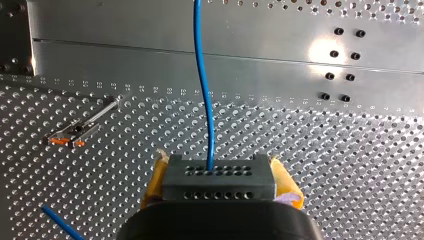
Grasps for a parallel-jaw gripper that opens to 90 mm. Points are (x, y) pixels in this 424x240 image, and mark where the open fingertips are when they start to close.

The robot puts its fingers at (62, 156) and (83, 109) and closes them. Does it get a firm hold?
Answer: Yes

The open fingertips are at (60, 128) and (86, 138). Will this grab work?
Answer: No

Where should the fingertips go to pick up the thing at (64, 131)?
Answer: [[39, 120], [106, 146]]

